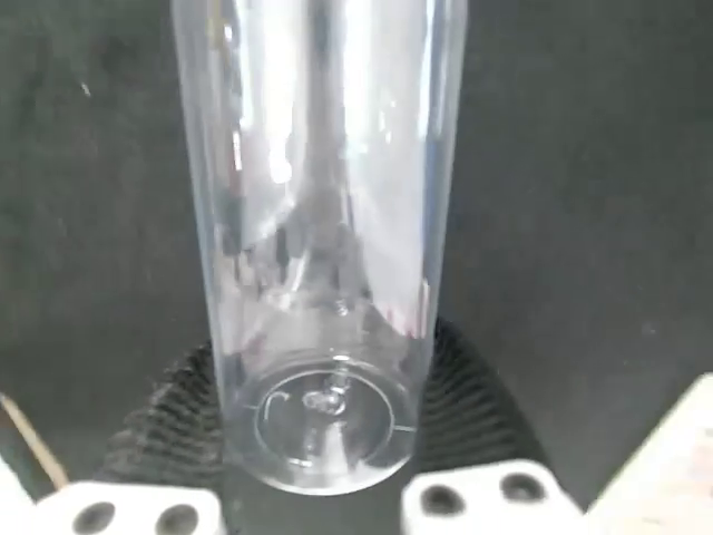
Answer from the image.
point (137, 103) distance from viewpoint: 12 cm
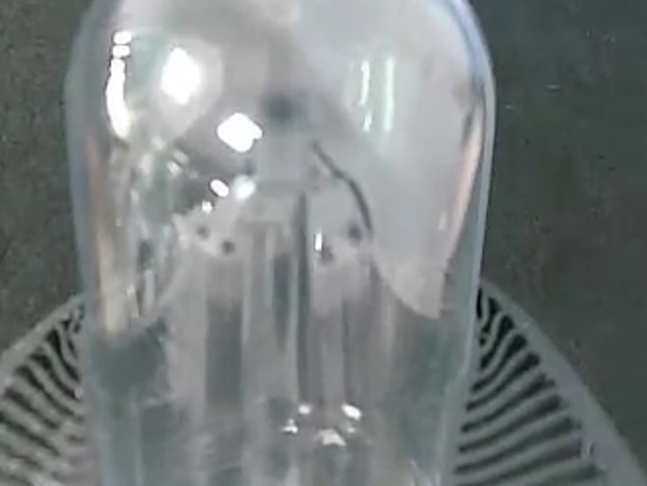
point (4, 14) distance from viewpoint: 28 cm
